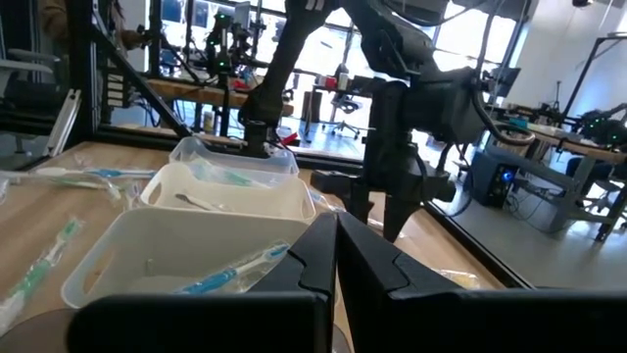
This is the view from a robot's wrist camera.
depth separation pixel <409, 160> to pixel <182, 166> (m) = 0.083
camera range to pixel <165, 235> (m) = 0.329
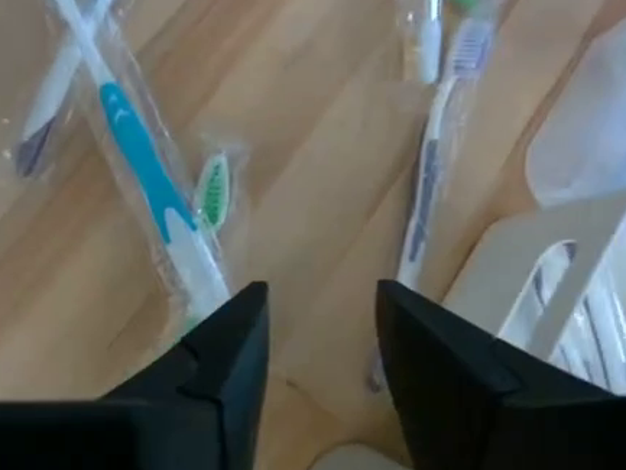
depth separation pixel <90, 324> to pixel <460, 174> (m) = 0.061
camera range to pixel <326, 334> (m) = 0.206
